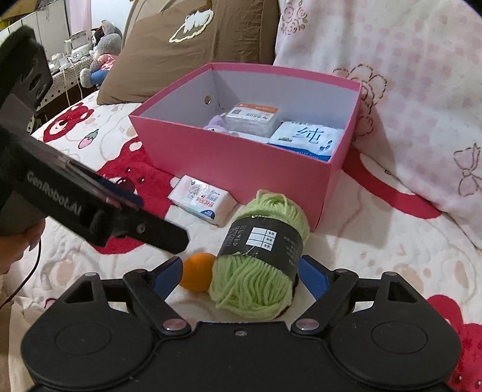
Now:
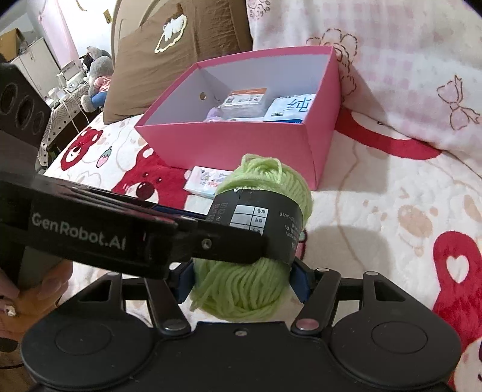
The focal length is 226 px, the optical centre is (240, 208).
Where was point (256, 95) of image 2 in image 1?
[266, 113]
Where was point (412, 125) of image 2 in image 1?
[420, 181]
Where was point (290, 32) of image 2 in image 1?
[319, 56]
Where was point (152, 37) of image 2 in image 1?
[171, 26]
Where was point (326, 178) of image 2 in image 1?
[326, 220]
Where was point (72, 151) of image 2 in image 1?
[58, 123]
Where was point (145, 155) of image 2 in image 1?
[131, 148]
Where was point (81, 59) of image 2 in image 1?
[93, 31]
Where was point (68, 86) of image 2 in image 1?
[72, 56]
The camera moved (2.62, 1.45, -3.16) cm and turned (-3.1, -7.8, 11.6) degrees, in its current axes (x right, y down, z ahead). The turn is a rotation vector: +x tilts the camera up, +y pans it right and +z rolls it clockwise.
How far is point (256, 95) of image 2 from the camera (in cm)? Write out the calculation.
Match in image 1: (266, 113)
Lens distortion: too large to triangulate
Estimated depth ≈ 36.5 cm
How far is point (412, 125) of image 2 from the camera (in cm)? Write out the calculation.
Match in image 1: (420, 181)
Lens distortion: too large to triangulate
Estimated depth ≈ 23.2 cm
